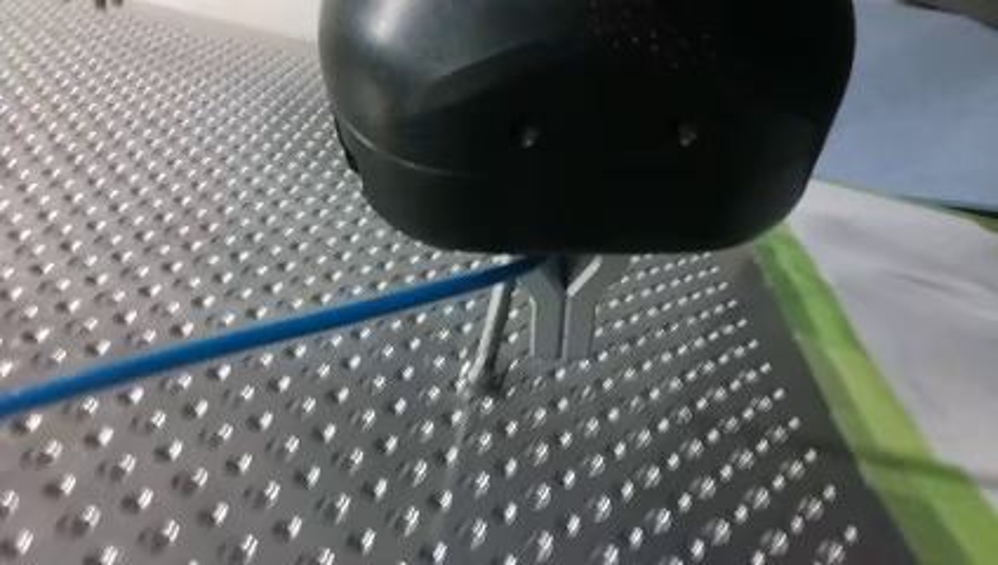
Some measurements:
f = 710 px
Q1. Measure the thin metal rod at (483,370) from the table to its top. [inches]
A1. 1.6

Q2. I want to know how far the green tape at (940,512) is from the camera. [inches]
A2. 10.6

